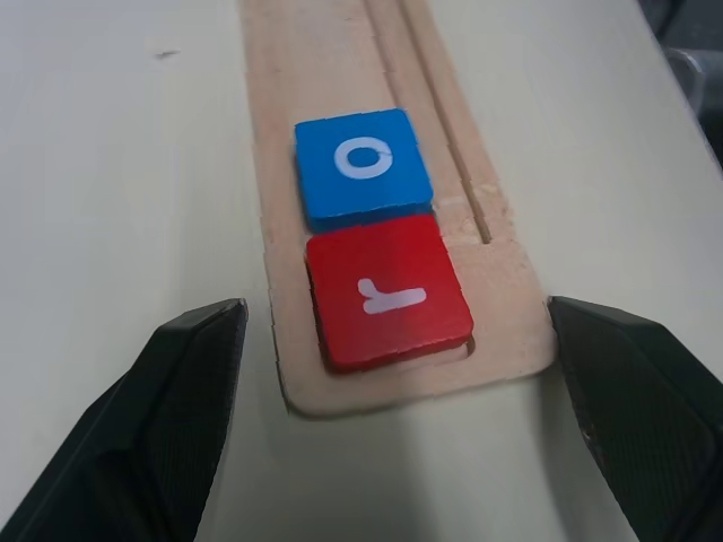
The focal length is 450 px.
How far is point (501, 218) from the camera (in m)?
0.11
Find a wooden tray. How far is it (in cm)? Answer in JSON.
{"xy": [324, 57], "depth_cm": 14.0}
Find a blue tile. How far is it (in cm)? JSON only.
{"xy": [363, 172], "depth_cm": 10.2}
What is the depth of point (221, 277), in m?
0.11
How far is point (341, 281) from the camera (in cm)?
9.6
